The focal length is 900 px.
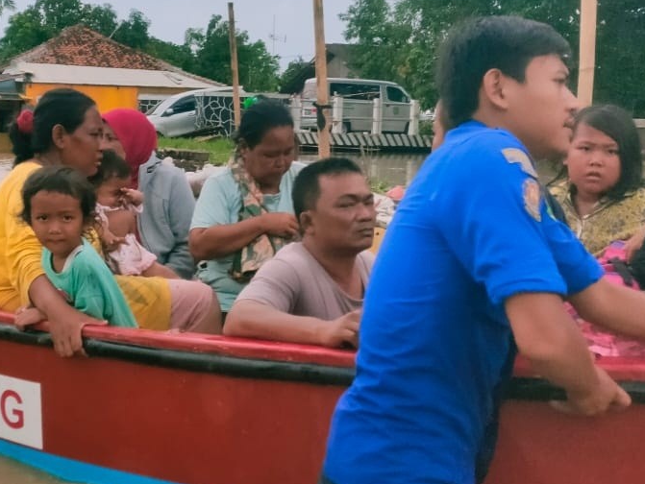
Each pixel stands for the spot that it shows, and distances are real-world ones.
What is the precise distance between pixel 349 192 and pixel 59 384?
1206 mm

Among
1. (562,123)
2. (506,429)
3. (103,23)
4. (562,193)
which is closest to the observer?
(562,123)

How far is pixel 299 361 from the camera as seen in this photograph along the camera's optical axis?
234 centimetres

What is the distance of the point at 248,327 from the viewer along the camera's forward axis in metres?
2.49

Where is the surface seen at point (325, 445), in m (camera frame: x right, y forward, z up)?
(0.01, 2.41, -0.54)

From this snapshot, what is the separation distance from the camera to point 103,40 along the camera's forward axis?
35690 mm

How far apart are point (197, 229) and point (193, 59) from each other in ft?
148

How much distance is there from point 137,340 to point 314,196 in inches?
26.8

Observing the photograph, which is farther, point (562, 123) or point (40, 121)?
point (40, 121)

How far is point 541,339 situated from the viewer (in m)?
1.59

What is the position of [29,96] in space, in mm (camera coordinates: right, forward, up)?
(-9241, 27589, 4606)

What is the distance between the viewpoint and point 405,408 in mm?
1776

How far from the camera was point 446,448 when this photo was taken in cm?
178

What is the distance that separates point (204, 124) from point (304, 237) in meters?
22.1

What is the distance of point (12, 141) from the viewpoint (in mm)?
3392

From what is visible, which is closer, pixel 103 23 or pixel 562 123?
pixel 562 123

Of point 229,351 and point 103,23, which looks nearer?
point 229,351

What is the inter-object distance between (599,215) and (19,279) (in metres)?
1.97

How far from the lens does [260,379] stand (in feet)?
7.96

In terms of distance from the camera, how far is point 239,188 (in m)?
3.49

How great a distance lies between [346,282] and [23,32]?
46083mm

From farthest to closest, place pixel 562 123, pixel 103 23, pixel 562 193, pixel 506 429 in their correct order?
1. pixel 103 23
2. pixel 562 193
3. pixel 506 429
4. pixel 562 123

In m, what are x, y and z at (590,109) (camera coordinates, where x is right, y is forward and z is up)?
(0.90, 3.17, 0.45)
